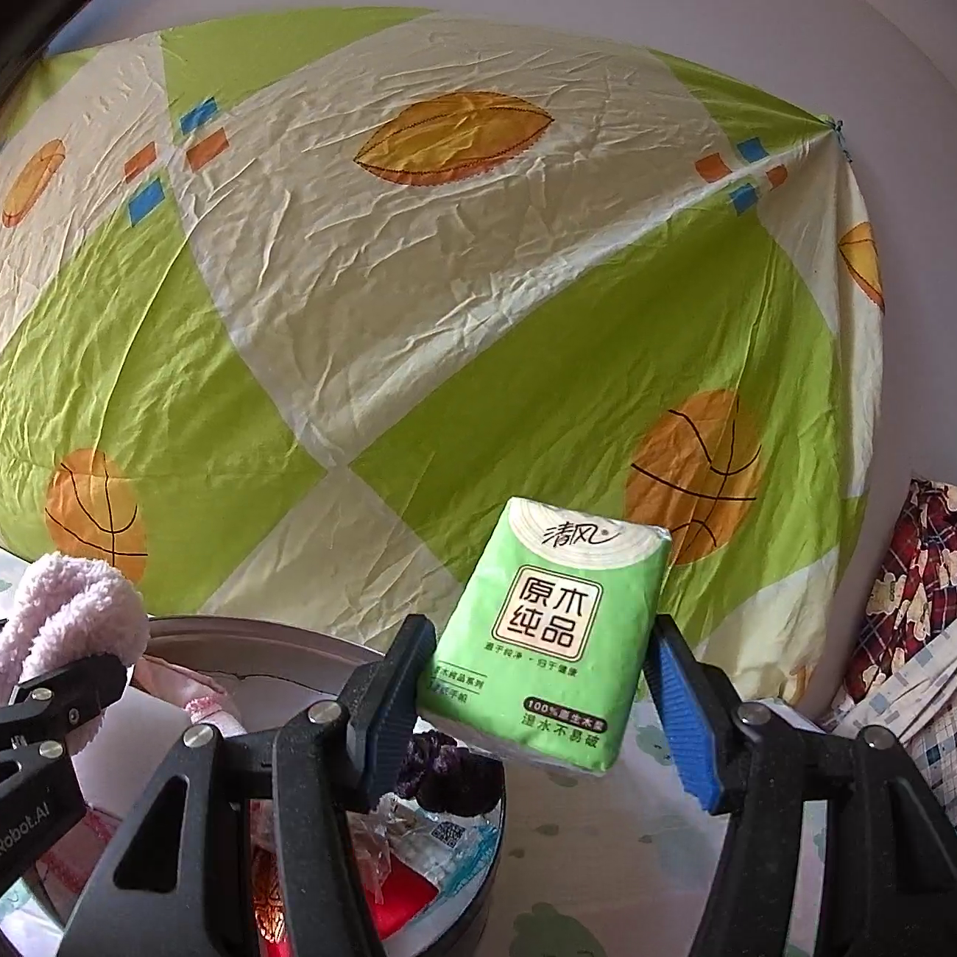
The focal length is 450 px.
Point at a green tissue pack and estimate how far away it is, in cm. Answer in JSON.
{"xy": [532, 673], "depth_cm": 9.5}
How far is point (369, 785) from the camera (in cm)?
6.5
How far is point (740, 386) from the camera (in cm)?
37.2
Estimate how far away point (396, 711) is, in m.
0.08
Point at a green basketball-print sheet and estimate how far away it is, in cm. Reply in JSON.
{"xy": [295, 290], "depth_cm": 27.2}
